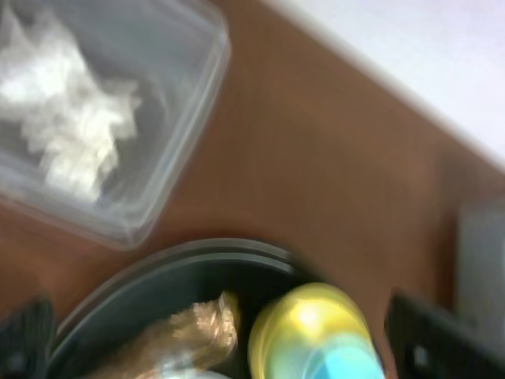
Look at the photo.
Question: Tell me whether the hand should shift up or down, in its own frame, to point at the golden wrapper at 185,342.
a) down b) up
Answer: a

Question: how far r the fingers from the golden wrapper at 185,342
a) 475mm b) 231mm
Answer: b

